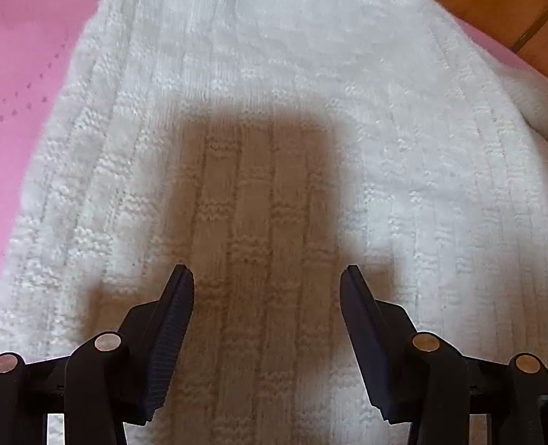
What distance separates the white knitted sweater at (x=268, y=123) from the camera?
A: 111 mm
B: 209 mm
B
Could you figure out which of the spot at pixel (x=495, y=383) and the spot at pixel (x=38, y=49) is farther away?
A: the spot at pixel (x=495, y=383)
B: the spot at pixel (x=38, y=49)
B
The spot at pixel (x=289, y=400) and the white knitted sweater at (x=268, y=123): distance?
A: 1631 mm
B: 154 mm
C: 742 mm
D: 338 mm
B
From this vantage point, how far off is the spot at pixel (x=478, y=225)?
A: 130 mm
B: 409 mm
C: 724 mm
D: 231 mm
D
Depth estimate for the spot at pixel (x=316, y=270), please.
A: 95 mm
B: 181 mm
B
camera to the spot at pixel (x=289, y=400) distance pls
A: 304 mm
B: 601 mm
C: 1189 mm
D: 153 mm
D
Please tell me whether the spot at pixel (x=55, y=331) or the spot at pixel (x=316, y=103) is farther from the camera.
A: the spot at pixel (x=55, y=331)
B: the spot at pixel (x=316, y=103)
B
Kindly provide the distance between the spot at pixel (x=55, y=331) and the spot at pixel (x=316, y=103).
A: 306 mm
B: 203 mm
B
